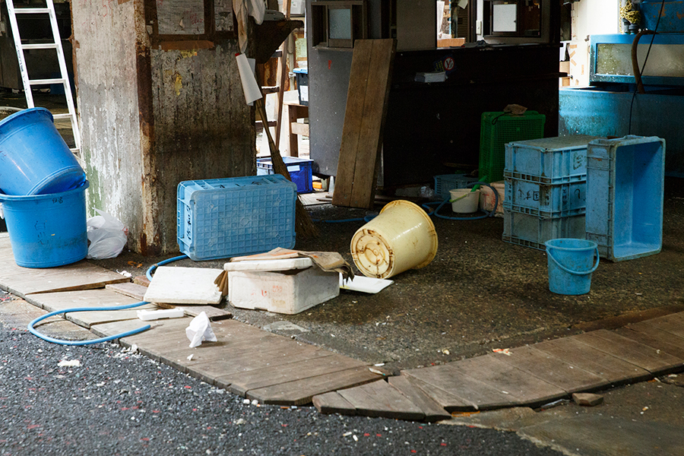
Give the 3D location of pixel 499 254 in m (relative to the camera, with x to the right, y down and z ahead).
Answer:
(1.20, 0.20, 5.84)

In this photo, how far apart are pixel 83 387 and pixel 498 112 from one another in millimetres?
5446

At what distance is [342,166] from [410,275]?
2.58 metres

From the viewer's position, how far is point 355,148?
7.60 meters

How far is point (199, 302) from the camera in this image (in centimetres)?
474

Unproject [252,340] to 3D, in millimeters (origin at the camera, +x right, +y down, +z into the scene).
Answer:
(-480, 603, 4133)

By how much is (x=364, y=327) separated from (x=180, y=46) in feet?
9.01

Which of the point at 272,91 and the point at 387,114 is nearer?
the point at 387,114

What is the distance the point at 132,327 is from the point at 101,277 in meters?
1.17

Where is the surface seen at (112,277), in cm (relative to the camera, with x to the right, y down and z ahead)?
(-161, 35, 541)

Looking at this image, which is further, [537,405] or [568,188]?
[568,188]

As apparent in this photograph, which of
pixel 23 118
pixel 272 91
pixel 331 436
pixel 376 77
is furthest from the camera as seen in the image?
pixel 272 91

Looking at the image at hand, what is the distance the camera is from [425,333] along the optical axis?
167 inches

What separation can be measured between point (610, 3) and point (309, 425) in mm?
11925

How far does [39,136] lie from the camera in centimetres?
553

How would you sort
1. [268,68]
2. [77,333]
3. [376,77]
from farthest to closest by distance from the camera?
[268,68] > [376,77] > [77,333]

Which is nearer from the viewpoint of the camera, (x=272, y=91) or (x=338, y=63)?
(x=338, y=63)

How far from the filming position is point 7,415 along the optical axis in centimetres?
332

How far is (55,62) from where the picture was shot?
17.7 metres

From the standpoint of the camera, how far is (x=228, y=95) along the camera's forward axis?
19.9ft

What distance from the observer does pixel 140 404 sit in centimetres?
340

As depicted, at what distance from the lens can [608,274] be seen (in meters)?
5.28

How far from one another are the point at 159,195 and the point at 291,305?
1875mm
